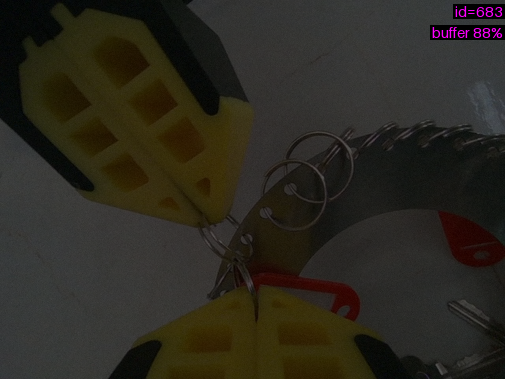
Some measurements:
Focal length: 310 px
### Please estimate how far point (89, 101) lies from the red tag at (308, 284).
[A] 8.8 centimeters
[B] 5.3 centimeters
[A]

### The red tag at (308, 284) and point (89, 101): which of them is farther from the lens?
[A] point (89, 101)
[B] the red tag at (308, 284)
[B]

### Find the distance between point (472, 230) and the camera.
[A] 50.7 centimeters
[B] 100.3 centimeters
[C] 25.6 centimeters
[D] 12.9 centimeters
[D]

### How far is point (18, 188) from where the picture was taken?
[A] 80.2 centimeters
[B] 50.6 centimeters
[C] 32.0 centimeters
[C]

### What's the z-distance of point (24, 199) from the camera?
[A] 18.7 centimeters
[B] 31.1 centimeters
[B]

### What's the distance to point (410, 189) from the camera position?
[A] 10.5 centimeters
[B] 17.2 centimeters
[A]

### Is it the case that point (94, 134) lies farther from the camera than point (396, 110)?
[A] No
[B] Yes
[A]

